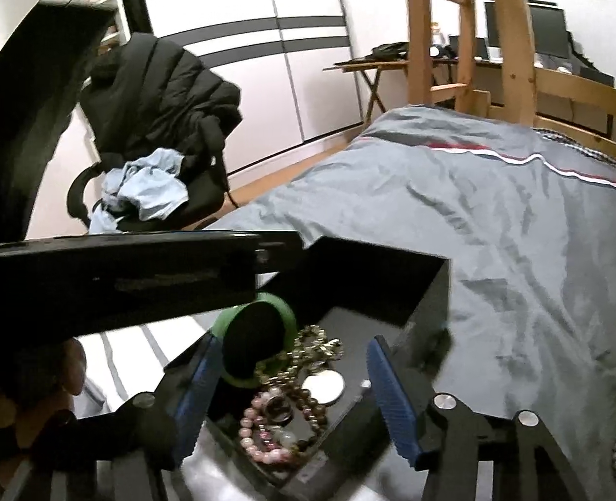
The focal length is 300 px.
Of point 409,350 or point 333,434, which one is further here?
point 409,350

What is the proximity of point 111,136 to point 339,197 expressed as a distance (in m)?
1.110

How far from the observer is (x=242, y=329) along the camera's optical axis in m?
0.208

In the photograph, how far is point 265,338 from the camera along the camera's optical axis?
8.96 inches

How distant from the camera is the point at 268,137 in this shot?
2090mm

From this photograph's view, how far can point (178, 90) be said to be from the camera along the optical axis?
1.036m

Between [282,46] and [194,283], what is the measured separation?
92.18 inches

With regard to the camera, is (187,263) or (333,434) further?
(333,434)

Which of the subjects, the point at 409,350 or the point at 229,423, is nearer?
the point at 409,350

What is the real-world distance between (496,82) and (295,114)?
1468 millimetres

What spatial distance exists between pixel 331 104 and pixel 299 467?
2.598 meters

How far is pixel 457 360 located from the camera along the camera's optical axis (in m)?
0.194

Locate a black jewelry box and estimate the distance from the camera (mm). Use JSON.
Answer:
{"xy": [433, 295], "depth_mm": 172}

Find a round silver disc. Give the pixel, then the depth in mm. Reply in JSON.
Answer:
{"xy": [324, 384], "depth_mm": 204}

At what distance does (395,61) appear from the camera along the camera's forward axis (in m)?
1.507

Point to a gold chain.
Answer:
[320, 344]

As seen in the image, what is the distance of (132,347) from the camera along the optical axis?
25.9 centimetres

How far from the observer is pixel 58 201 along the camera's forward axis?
165.2cm

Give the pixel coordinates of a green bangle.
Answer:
[286, 314]

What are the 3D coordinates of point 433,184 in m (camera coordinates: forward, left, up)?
(0.375, -0.167, 0.089)

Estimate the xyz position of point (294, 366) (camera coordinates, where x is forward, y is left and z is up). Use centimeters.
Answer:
(22.6, 1.1, -9.1)
